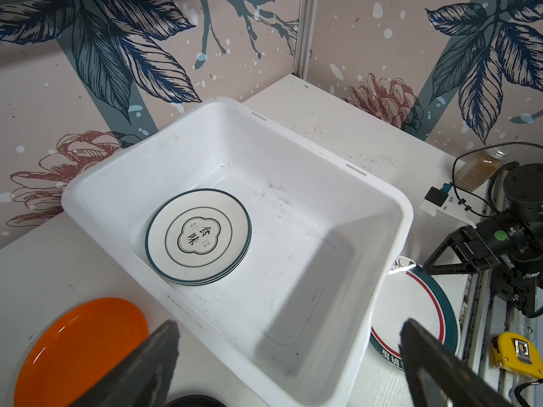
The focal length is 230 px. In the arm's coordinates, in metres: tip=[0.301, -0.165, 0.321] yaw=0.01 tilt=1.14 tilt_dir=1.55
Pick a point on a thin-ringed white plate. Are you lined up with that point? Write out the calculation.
Thin-ringed white plate: at (413, 297)
Where the gripper would land if lowered straight down: (270, 378)
Gap right in the picture ≈ 0.254 m
Gap up in the picture ≈ 0.109 m
Picture right, in the arm's axes = (cos(yaw), sin(yaw)) = (cos(0.01), sin(0.01)) = (1.000, 0.010)
Picture up, in the arm's axes = (-sin(yaw), cos(yaw)) = (-0.010, 1.000)
Move = gap right × picture right + gap up × picture up = 0.254 × (1.000, 0.010) + 0.109 × (-0.010, 1.000) = (0.253, 0.112) m
New position = tip + move = (0.301, -0.165) + (0.253, 0.112) = (0.554, -0.053) m
Distance to move = √(0.253² + 0.112²) = 0.277 m
Lined up (within 0.02 m)? 0.277 ≥ 0.02, so no
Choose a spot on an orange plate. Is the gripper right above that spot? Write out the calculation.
Orange plate: at (90, 340)
Where the gripper would land if lowered straight down: (270, 378)
Gap right in the picture ≈ -0.264 m
Gap up in the picture ≈ 0.041 m
Picture right, in the arm's axes = (cos(yaw), sin(yaw)) = (cos(0.01), sin(0.01)) = (1.000, 0.010)
Picture up, in the arm's axes = (-sin(yaw), cos(yaw)) = (-0.010, 1.000)
Move = gap right × picture right + gap up × picture up = -0.264 × (1.000, 0.010) + 0.041 × (-0.010, 1.000) = (-0.264, 0.038) m
New position = tip + move = (0.301, -0.165) + (-0.264, 0.038) = (0.037, -0.127) m
Distance to move = √((-0.264)² + 0.038²) = 0.267 m
Lined up (within 0.02 m)? 0.267 ≥ 0.02, so no
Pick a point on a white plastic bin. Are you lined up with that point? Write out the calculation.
White plastic bin: at (280, 318)
Where the gripper would land if lowered straight down: (270, 378)
Gap right in the picture ≈ 0.012 m
Gap up in the picture ≈ 0.074 m
Picture right, in the arm's axes = (cos(yaw), sin(yaw)) = (cos(0.01), sin(0.01)) = (1.000, 0.010)
Picture up, in the arm's axes = (-sin(yaw), cos(yaw)) = (-0.010, 1.000)
Move = gap right × picture right + gap up × picture up = 0.012 × (1.000, 0.010) + 0.074 × (-0.010, 1.000) = (0.011, 0.074) m
New position = tip + move = (0.301, -0.165) + (0.011, 0.074) = (0.312, -0.091) m
Distance to move = √(0.011² + 0.074²) = 0.075 m
Lined up (within 0.02 m)? 0.075 ≥ 0.02, so no
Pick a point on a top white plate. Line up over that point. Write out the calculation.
Top white plate: at (198, 236)
Where the gripper would land if lowered straight down: (270, 378)
Gap right in the picture ≈ -0.145 m
Gap up in the picture ≈ 0.201 m
Picture right, in the arm's axes = (cos(yaw), sin(yaw)) = (cos(0.01), sin(0.01)) = (1.000, 0.010)
Picture up, in the arm's axes = (-sin(yaw), cos(yaw)) = (-0.010, 1.000)
Move = gap right × picture right + gap up × picture up = -0.145 × (1.000, 0.010) + 0.201 × (-0.010, 1.000) = (-0.147, 0.200) m
New position = tip + move = (0.301, -0.165) + (-0.147, 0.200) = (0.154, 0.035) m
Distance to move = √((-0.147)² + 0.200²) = 0.248 m
Already lined up (within 0.02 m)? 0.248 ≥ 0.02, so no
